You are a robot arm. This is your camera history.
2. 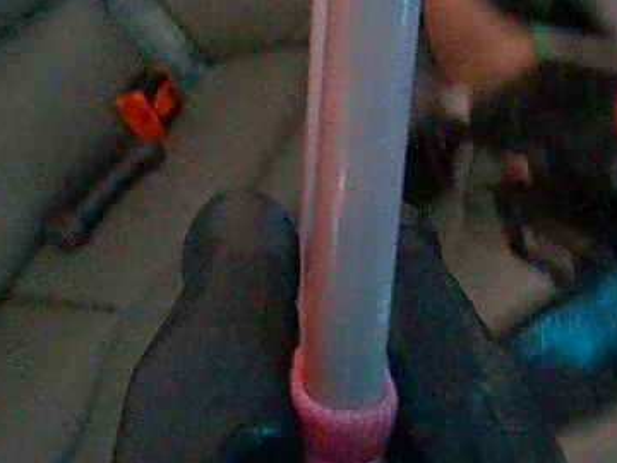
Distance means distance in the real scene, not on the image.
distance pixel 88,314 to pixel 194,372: 0.788 m
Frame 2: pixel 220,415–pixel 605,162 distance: 0.132 m
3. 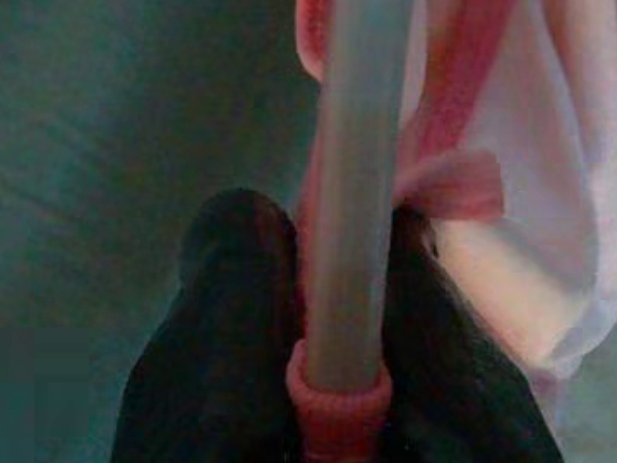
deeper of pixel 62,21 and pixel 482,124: pixel 62,21
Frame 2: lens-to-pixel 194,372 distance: 0.063 m
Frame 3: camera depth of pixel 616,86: 0.125 m
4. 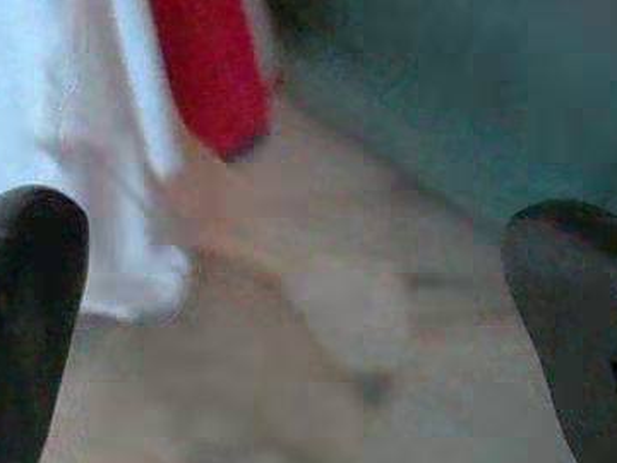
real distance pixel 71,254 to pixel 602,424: 0.068 m
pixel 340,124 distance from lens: 0.914 m
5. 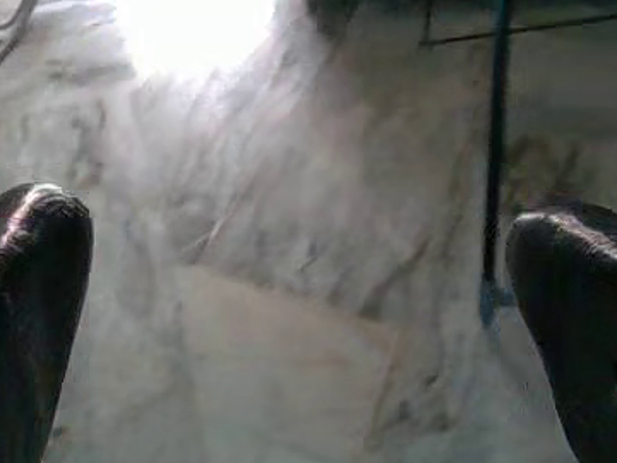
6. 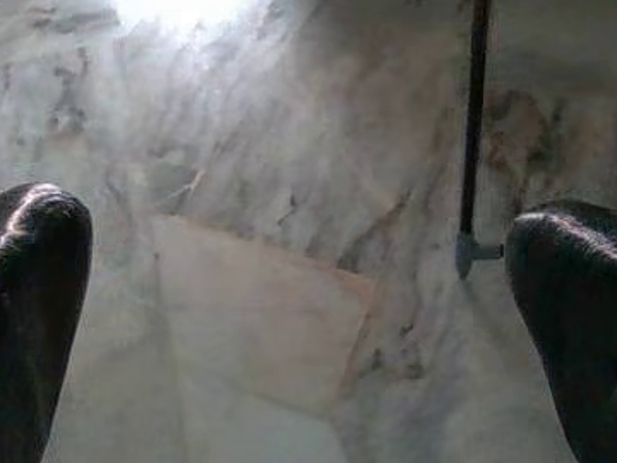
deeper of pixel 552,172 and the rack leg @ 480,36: pixel 552,172
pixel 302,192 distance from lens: 0.954 m
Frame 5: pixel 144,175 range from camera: 1.052 m
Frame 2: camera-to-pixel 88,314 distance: 0.806 m
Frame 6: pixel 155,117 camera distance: 1.046 m
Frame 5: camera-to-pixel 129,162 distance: 1.073 m
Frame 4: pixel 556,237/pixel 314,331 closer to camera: pixel 556,237
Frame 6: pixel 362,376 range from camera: 0.796 m
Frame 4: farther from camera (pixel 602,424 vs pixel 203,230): pixel 203,230
